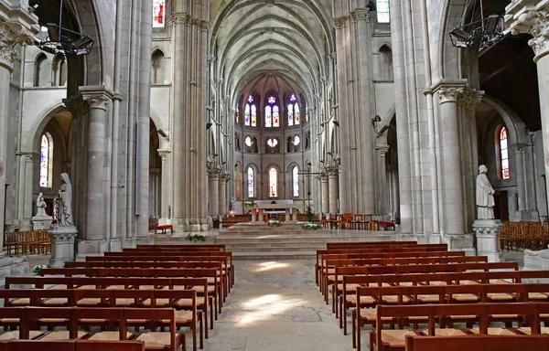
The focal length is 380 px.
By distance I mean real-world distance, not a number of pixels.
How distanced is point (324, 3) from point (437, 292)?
3149 centimetres

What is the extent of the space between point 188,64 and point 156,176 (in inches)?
554

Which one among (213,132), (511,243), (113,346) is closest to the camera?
(113,346)

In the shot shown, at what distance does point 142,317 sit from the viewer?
10.8ft

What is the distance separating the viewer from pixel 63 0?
11344mm

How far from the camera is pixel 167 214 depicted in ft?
78.1

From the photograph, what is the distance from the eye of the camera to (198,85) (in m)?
25.3

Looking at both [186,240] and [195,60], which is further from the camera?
[195,60]

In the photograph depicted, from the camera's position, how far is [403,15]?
1369cm

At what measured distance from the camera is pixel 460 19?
11.5 metres

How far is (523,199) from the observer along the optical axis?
23188 millimetres

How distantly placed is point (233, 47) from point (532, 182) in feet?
105

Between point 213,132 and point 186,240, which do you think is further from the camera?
point 213,132

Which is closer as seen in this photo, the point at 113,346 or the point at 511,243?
the point at 113,346

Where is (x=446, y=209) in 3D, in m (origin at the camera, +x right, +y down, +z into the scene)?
(5.27, 1.05, 11.62)

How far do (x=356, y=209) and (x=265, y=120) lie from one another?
3651 centimetres

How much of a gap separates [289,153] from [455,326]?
5254cm

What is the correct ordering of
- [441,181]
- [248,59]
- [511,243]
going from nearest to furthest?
1. [441,181]
2. [511,243]
3. [248,59]

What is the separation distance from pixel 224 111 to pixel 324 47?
13233mm

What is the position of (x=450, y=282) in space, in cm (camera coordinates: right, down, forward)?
(261, 159, 560)

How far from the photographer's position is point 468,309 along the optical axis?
331 centimetres

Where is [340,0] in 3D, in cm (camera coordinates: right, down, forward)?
(467, -1233, 2661)

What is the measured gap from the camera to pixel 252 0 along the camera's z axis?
3484cm
